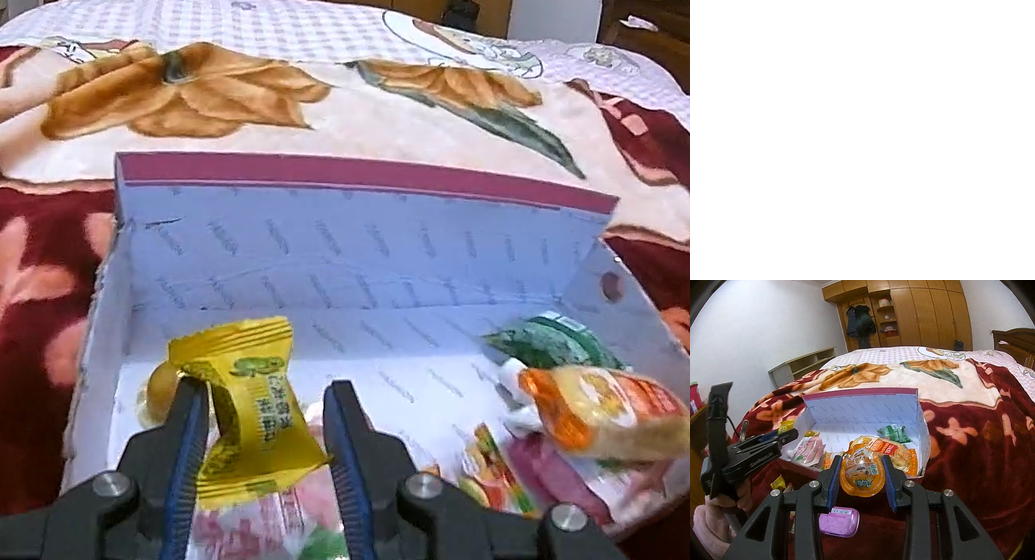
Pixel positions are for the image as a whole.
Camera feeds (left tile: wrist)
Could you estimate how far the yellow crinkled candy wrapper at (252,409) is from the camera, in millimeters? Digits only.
106
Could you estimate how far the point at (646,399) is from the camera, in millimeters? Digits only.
175
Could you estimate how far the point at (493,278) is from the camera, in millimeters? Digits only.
285
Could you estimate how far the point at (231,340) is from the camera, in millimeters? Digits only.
118
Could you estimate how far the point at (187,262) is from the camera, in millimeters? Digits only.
230
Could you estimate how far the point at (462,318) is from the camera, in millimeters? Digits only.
281
